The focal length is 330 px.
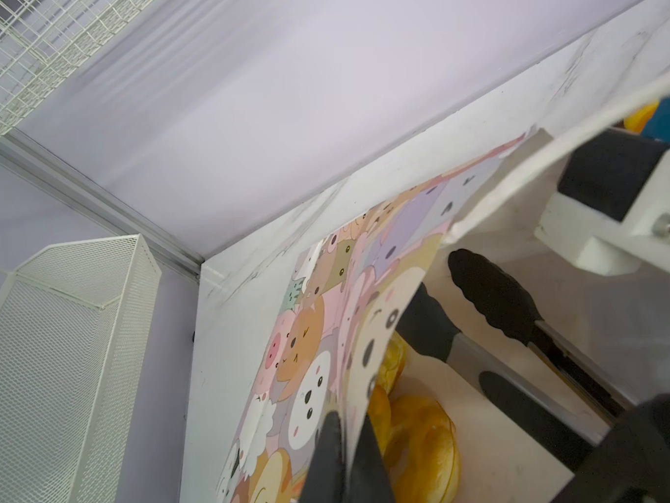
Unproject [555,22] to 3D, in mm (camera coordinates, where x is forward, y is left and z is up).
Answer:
(434, -304, 295)

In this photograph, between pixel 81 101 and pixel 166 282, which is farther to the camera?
pixel 166 282

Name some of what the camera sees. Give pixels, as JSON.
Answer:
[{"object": "paper bag", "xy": [308, 341]}, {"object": "ring doughnut", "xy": [421, 458]}]

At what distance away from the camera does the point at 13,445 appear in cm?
31.6

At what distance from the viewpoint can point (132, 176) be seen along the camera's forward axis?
50.9 centimetres

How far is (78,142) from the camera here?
461 mm

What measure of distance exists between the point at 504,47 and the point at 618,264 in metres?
0.47

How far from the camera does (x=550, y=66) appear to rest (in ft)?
1.40

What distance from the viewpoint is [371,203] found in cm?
47.2

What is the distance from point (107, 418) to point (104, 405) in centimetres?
1.1

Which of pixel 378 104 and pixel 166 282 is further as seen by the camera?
pixel 166 282

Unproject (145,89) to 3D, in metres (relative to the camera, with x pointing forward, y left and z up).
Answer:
(0.425, 0.239, 0.193)

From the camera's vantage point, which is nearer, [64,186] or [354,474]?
[354,474]

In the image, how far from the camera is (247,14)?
0.38 meters

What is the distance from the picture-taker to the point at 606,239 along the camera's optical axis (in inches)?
3.94

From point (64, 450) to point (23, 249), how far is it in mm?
227

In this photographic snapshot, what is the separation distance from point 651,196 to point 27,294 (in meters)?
0.51

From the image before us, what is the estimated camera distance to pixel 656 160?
8.7 cm
